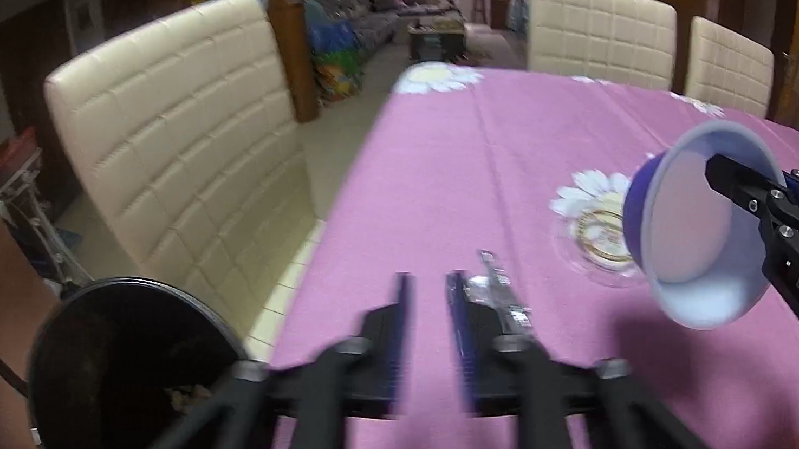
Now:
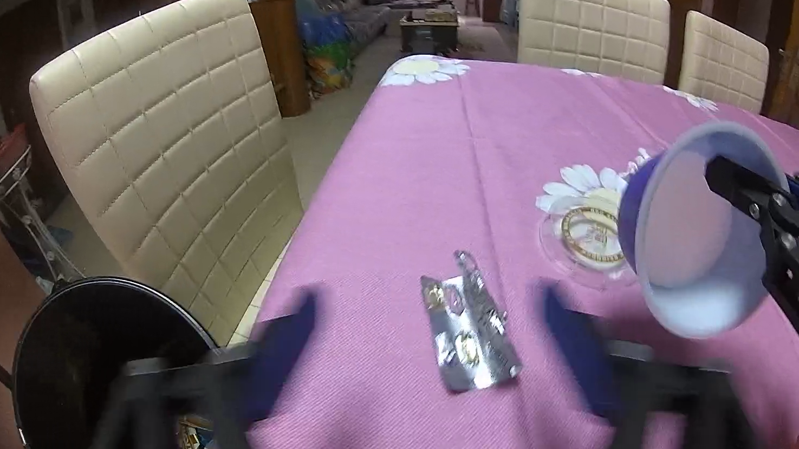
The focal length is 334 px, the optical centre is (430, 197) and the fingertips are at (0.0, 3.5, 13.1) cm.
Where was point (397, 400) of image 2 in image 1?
[427, 390]
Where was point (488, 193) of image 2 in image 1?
[506, 196]
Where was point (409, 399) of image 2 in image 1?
[439, 389]
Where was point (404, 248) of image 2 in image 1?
[422, 253]
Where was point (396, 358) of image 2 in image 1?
[423, 352]
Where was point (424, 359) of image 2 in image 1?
[450, 353]
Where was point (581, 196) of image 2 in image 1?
[594, 200]
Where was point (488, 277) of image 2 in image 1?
[509, 276]
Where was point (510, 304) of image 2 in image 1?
[530, 300]
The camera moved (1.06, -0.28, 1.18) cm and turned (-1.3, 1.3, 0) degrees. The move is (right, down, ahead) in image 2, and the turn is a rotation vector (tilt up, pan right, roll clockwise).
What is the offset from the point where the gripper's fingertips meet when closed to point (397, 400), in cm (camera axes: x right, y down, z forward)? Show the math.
Same point in image 1: (427, 390)
Lens distortion: too large to triangulate
Estimated depth ≈ 14.6 cm
Right of the camera ≈ -1.7 cm
Down from the camera ≈ 10.3 cm
Offset = (right, down, depth) − fingertips = (-1.7, 10.3, 14.6) − (0.0, 3.5, 13.1) = (-1.7, 6.8, 1.5) cm
Would the fingertips close on that exact spot? no
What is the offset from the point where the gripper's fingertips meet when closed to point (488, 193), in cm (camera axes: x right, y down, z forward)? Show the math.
Same point in image 1: (506, 196)
Lens distortion: small
Without the rotation = (506, 196) rotated by (1.3, -1.3, 0) degrees = (498, 188)
Disparity in x = 498 − 488 = 10 px
Pixels from centre = 498 − 430 = 68 px
Depth = (focal length × move right − pixels from centre × move ahead) ÷ disparity = (334 × 1.06 − 68 × 1.18) ÷ 10 = (354.04 − 80.24) ÷ 10 = 273.8 ÷ 10 = 27.4 cm
Right of the camera = (x − centre x) × depth ÷ focal length = (488 − 430) × 27.4 ÷ 334 = 4.8 cm
Down from the camera = (y − centre y) × depth ÷ focal length = (193 − 197) × 27.4 ÷ 334 = -0.3 cm
Offset = (right, down, depth) − fingertips = (4.8, -0.3, 27.4) − (0.0, 3.5, 13.1) = (4.8, -3.8, 14.3) cm
Would the fingertips close on that exact spot? no
